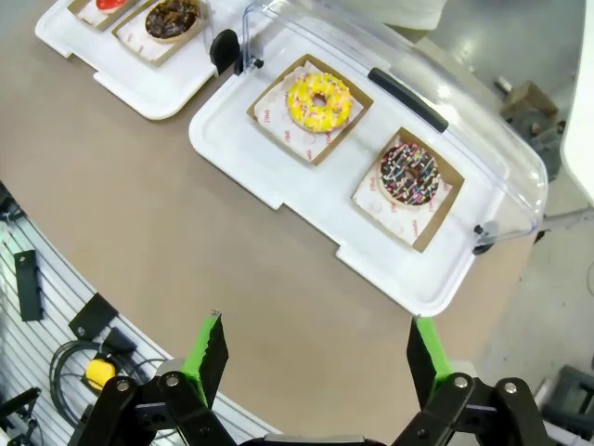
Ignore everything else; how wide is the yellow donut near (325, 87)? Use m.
0.090 meters
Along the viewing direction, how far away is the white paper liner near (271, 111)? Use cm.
46.3 centimeters
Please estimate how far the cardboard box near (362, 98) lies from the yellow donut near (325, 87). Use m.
0.058 meters
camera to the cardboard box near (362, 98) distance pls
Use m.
0.462 meters
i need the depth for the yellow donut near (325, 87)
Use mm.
451 millimeters
